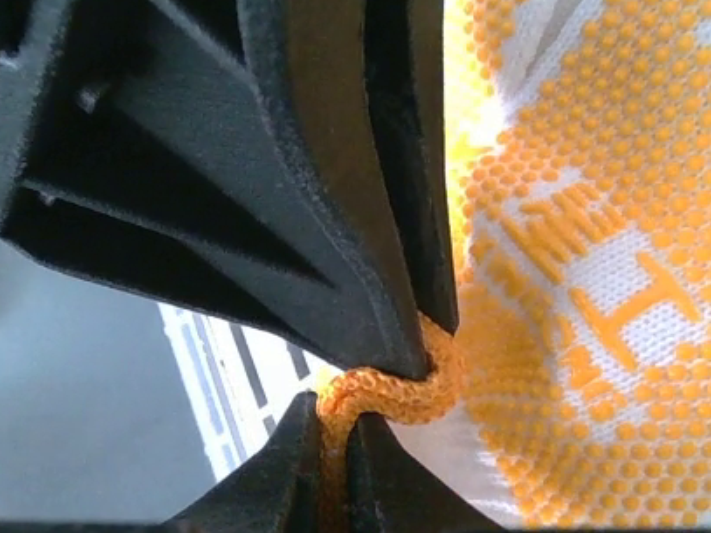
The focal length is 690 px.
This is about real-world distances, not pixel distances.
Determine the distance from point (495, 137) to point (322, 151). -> around 92 mm
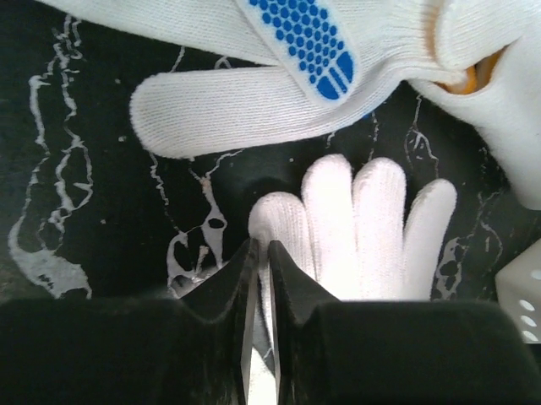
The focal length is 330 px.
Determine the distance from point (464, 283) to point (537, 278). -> around 42 mm
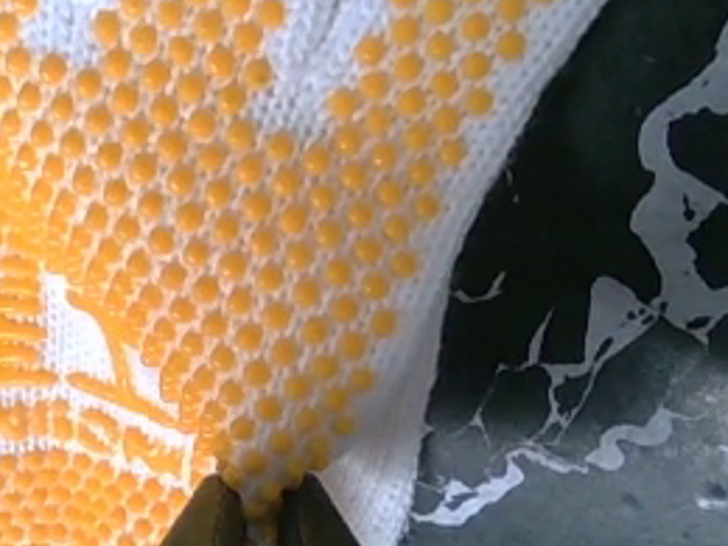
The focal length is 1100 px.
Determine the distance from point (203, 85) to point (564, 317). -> around 55 mm
